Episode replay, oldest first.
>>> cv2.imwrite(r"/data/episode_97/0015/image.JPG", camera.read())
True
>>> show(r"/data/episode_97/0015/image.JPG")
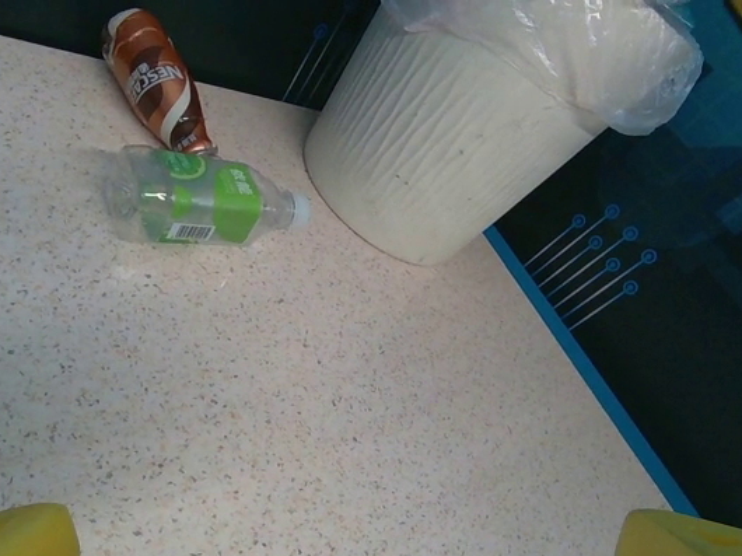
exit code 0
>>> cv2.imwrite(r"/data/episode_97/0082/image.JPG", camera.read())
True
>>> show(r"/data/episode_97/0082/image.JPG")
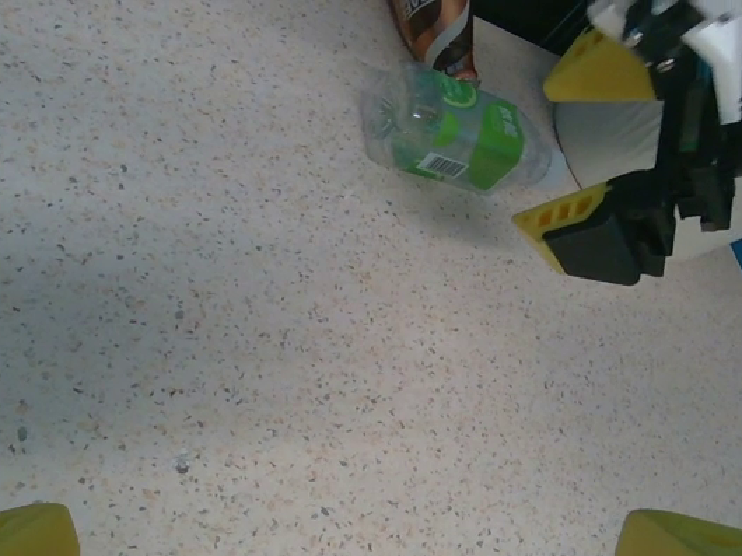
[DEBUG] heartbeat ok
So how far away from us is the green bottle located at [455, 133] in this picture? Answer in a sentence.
The depth at the green bottle located at [455, 133] is 34.8 cm.
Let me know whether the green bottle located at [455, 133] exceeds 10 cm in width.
no
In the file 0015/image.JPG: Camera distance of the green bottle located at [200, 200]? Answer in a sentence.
The distance from the camera to the green bottle located at [200, 200] is 38.6 cm.
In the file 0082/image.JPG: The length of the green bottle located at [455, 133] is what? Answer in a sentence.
The maximum extent of the green bottle located at [455, 133] is roughly 14.3 cm.
